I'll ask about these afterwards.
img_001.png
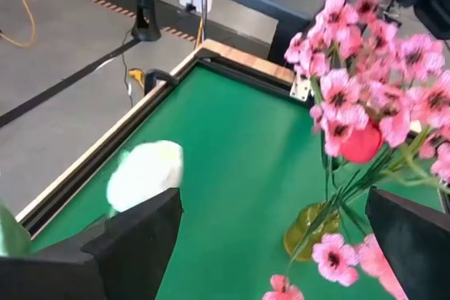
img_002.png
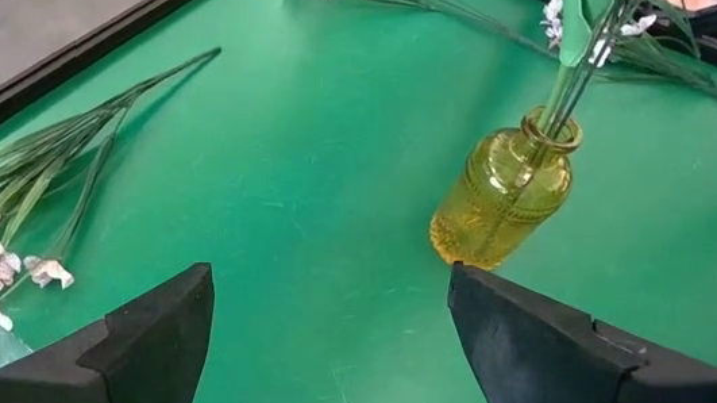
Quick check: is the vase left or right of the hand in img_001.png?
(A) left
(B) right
(B) right

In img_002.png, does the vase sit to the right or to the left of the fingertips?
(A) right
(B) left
(A) right

